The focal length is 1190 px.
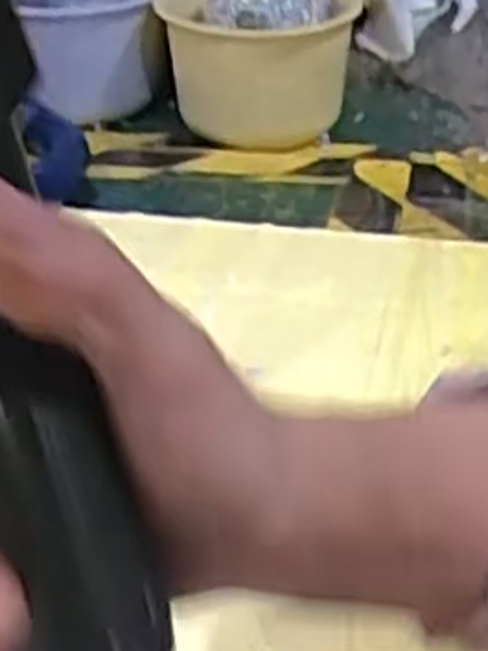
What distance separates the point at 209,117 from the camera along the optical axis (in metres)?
0.835

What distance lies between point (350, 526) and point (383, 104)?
0.684 meters

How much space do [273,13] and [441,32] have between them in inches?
5.88

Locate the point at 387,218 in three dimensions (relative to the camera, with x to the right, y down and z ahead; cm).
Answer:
(9.1, -6.7, 75.6)

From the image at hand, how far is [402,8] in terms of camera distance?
3.499 ft

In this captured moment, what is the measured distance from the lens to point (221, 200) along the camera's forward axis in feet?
2.599

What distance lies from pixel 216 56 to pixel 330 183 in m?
0.113

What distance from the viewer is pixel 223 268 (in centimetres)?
72.4

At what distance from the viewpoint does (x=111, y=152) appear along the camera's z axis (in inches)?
33.69

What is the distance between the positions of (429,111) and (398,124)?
3.2 cm

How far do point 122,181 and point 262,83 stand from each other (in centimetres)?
11.5

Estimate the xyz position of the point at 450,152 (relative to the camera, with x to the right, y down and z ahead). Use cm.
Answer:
(14.5, -12.1, 83.7)

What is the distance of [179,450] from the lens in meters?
0.251

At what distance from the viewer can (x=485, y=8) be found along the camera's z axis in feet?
3.600

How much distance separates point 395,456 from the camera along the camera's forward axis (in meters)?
0.302

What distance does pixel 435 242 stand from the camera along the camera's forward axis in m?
0.725

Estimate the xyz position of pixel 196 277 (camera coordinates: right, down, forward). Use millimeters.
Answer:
(-28, -28, 715)
